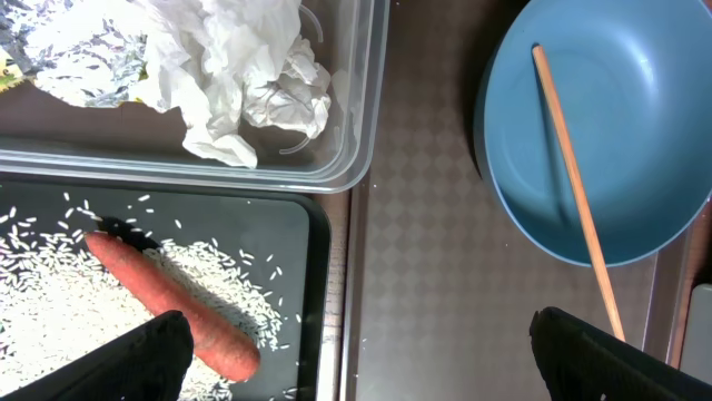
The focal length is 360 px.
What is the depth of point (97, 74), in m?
0.184
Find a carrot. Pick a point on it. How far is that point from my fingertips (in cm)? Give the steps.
Where the fingertips would meet: at (355, 328), depth ≈ 9.5 cm
Carrot: at (226, 350), depth ≈ 22.5 cm
Ahead = object depth - fingertip depth = 22.5 - 9.5 = 13.0 cm
Right of the fingertips ≈ -8.2 cm
Down from the fingertips ≈ 6.0 cm
Straight-line distance = sqrt(ahead^2 + right^2 + down^2) = sqrt(13.0^2 + (-8.2)^2 + 6.0^2) = 16.5 cm
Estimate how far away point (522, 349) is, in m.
0.304
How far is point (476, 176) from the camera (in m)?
0.277
